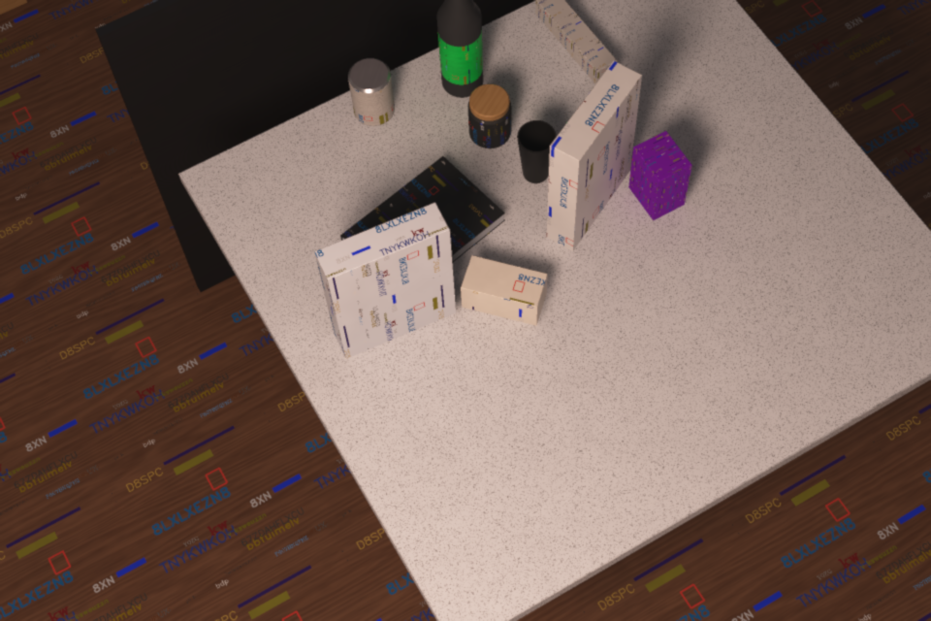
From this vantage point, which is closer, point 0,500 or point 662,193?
point 662,193

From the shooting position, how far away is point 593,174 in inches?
95.88

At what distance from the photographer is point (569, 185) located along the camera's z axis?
2.402 meters

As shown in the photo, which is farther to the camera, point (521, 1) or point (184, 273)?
point (184, 273)

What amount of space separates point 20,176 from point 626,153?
1779mm

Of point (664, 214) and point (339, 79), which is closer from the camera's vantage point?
point (664, 214)

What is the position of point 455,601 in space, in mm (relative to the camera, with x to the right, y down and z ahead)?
(-16, 443, 2302)

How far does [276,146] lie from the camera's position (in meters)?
2.692

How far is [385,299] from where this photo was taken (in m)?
2.379

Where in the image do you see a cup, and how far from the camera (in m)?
(535, 149), 2.629 m

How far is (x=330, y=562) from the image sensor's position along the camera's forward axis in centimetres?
322.8

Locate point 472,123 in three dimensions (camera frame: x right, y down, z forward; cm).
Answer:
(1.3, -32.4, 262.4)

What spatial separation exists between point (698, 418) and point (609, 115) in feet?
1.658

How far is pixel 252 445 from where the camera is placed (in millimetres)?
3357

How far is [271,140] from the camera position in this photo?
2698mm

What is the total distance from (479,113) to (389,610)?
1.148 m

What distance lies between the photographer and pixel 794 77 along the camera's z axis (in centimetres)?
272.7

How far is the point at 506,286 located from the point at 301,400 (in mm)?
1060
